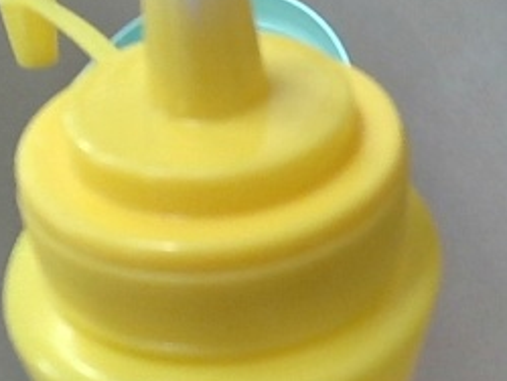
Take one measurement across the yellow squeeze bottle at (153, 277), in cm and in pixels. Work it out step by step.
True size ≈ 4.0 cm
Endpoints: (14, 344), (406, 157)
Size in the image = √((406 - 14)² + (344 - 157)²) = 434 px
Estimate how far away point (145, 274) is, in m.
0.063
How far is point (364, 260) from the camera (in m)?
0.069
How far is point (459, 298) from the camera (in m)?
0.370
